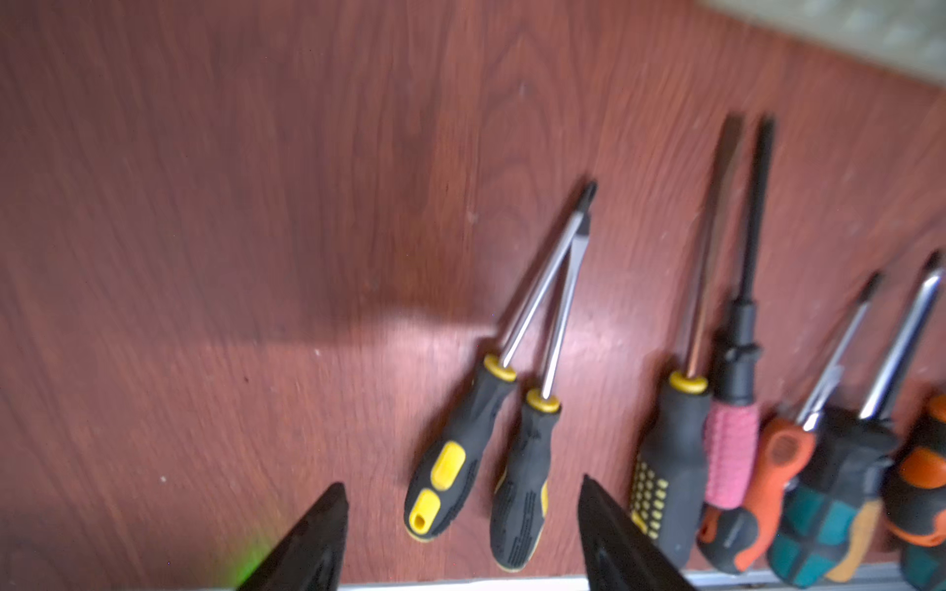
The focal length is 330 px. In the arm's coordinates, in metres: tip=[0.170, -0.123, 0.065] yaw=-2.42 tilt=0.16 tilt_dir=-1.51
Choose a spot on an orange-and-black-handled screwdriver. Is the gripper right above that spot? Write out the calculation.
Orange-and-black-handled screwdriver: at (737, 532)
Where the gripper would land: (455, 373)
Offset right in the image ≈ 0.142 m
Offset up in the image ≈ -0.082 m
Image right, in the arm's axes = (cos(yaw), sin(yaw)) = (cos(-2.42), sin(-2.42)) = (-0.751, -0.661)
Image up, in the arm's axes = (-sin(yaw), cos(yaw)) = (0.661, -0.751)
Move = offset right * image right + offset up * image up = 0.142 * (-0.751, -0.661) + (-0.082) * (0.661, -0.751) = (-0.161, -0.032) m
New position = tip + move = (0.170, -0.123) + (-0.161, -0.032) = (0.009, -0.155) m
Length of the move = sqrt((-0.161)^2 + (-0.032)^2) = 0.164 m
Lined up (within 0.02 m)? 0.164 >= 0.02, so no
